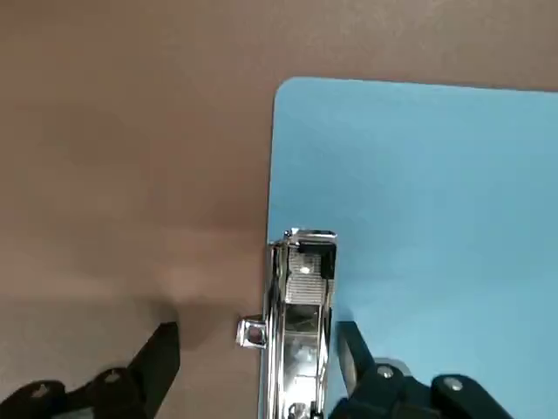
Input: The clip at (301,328) sits on which side of the fingers, left or right?
Output: right
